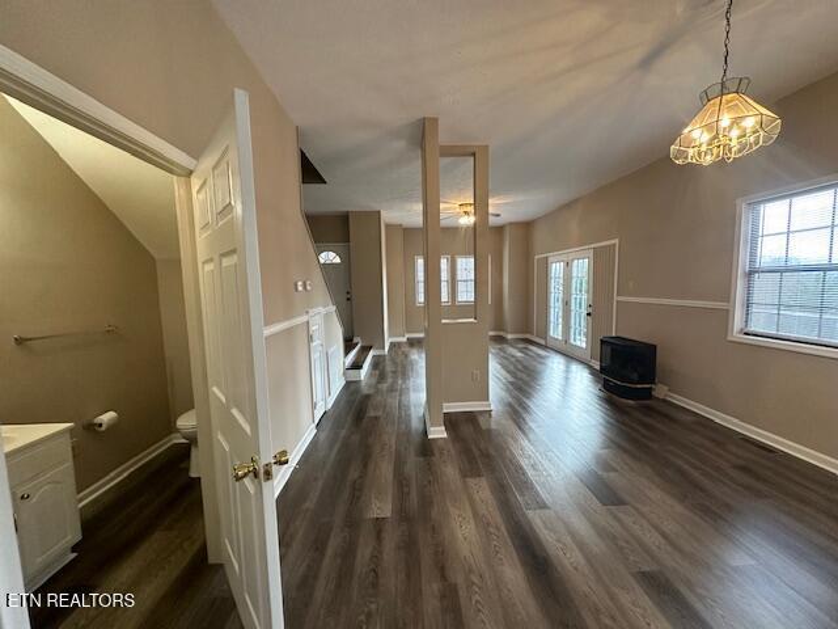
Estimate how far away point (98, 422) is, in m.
2.17
